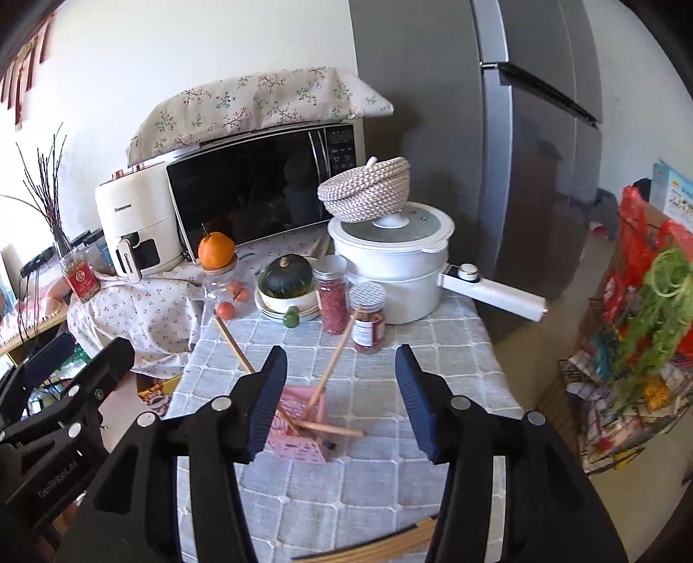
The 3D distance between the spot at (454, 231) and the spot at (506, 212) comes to 176 mm.
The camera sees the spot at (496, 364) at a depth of 401 mm.
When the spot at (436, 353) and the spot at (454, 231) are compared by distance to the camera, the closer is the spot at (436, 353).
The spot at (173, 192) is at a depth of 482 mm.
